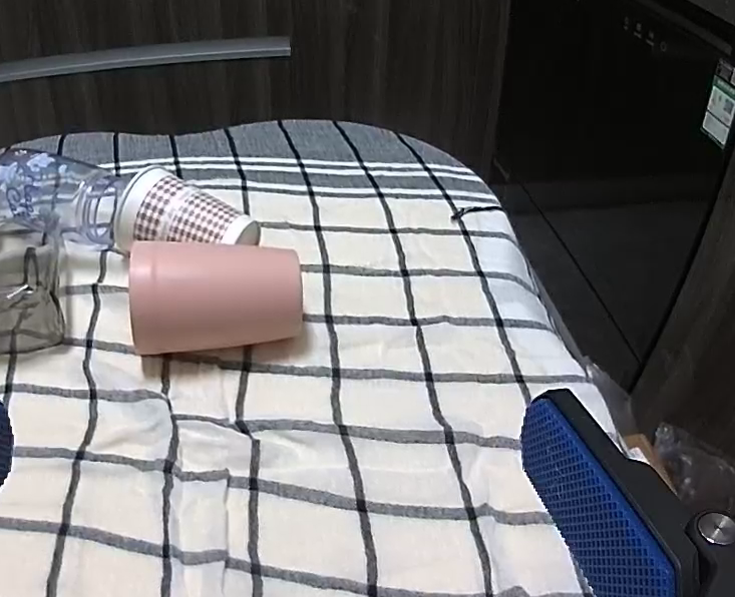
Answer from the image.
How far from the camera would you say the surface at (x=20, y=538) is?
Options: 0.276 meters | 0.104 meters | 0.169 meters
0.276 meters
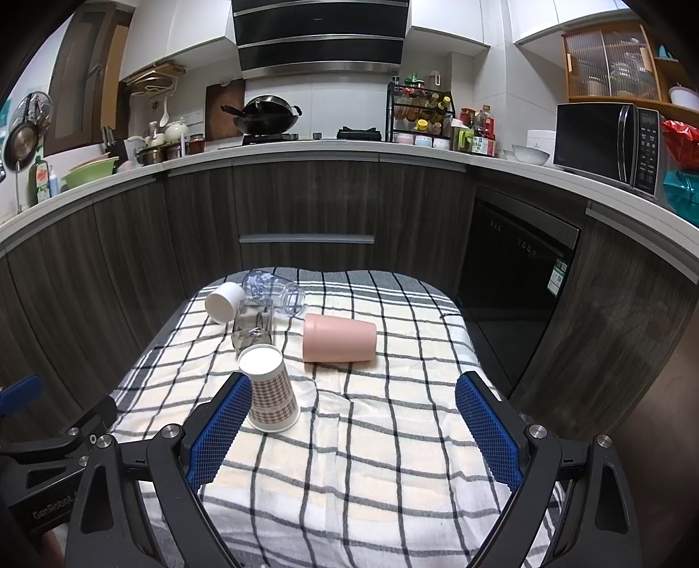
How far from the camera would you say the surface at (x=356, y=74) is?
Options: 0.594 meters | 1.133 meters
1.133 meters
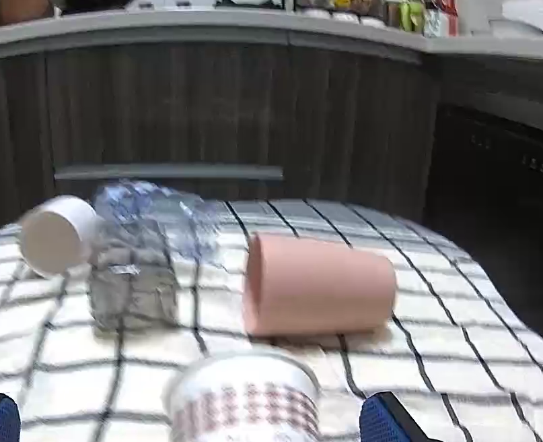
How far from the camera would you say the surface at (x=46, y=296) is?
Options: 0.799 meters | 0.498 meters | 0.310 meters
0.310 meters
